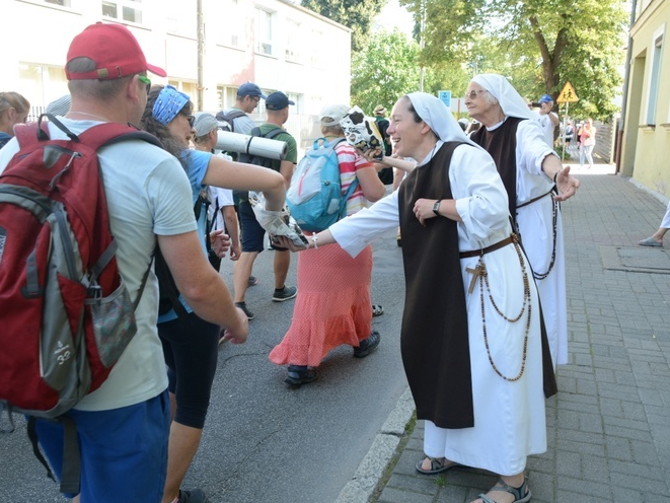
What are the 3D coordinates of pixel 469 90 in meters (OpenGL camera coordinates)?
(0.85, 1.01, -3.95)

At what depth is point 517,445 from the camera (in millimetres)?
2731

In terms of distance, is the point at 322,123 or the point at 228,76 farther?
the point at 228,76

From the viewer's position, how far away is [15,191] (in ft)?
5.00

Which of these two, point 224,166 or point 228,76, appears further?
point 228,76

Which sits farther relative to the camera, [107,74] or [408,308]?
[408,308]

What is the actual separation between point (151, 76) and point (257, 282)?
11.2 metres

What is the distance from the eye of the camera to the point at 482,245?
280 cm

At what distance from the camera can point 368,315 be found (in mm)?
4831

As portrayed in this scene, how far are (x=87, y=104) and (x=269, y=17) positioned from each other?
3106 centimetres

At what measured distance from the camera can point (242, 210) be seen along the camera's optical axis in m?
6.03

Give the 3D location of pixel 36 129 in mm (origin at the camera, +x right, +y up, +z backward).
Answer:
(-856, 351, -1772)

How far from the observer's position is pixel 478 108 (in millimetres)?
3880

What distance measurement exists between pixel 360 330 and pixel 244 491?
191cm

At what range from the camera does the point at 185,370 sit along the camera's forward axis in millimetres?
2672

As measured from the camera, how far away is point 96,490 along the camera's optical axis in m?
1.85

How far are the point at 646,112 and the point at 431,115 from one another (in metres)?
16.2

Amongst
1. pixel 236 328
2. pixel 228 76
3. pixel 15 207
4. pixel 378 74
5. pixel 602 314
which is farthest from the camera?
pixel 378 74

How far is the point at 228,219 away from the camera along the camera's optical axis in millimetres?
4652

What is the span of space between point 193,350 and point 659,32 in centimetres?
1627

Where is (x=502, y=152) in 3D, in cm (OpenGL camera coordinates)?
(102, 60, -384)

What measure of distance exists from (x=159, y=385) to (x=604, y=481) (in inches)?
90.0

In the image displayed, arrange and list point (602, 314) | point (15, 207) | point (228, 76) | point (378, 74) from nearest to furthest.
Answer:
1. point (15, 207)
2. point (602, 314)
3. point (228, 76)
4. point (378, 74)
